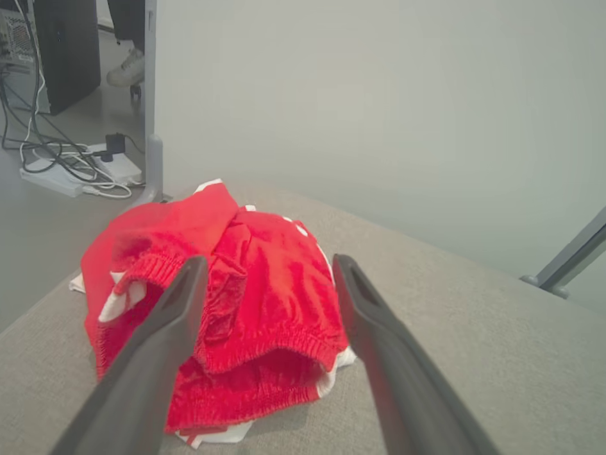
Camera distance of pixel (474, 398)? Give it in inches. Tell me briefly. Approximately 10.2 inches.
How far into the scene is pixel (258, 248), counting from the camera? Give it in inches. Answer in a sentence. I'd estimate 8.5 inches.
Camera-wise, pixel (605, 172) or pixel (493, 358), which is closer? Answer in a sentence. It looks like pixel (493, 358) is nearer.
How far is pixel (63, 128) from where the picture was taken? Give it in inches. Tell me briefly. 47.4 inches.
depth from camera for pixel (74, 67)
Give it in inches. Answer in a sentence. That's 52.5 inches.
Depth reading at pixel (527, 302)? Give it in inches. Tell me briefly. 16.0 inches or so.
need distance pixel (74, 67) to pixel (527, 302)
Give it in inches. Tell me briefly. About 70.9 inches, straight-line.
